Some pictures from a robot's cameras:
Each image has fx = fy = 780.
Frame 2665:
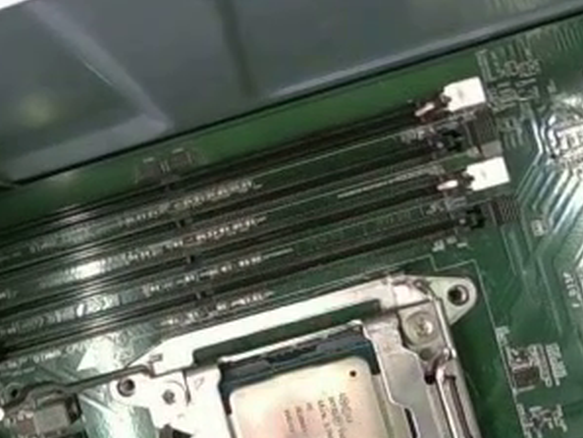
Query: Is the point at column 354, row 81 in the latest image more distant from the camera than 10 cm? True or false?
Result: true
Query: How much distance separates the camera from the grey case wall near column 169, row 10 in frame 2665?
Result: Approximately 11.7 cm.
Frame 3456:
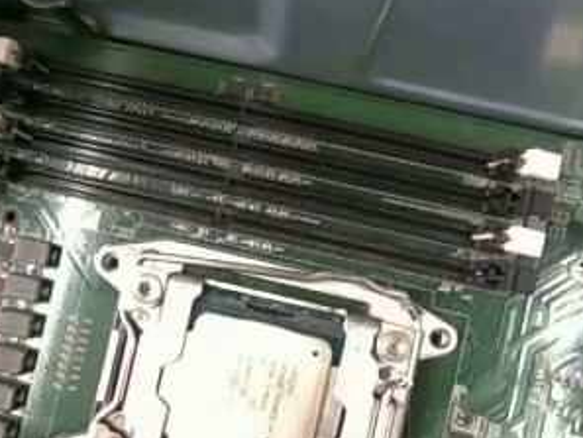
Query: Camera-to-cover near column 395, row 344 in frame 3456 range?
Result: Maybe 21.3 cm.
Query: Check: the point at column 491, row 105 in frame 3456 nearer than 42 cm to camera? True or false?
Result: true
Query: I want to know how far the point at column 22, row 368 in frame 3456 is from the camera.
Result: Around 20.8 cm.
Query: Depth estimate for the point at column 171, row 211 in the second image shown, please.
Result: Maybe 21.9 cm.
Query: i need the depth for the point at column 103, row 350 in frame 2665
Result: It's about 21.3 cm away.
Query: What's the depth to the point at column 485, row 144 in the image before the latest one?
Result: Its depth is about 20.6 cm.
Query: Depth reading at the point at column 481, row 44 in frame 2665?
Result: Around 21.4 cm.
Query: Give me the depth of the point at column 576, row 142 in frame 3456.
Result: Maybe 22.7 cm.
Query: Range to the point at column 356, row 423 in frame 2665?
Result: Roughly 20.5 cm.
